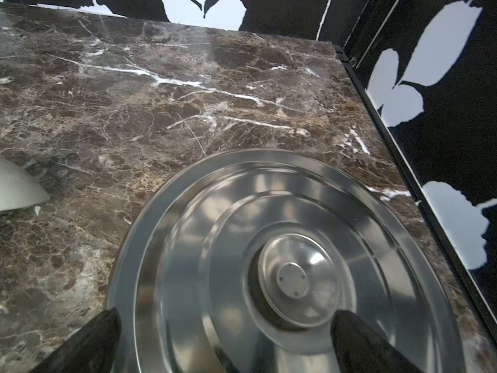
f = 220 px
the steel lid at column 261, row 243 left-right relation to gripper: Right
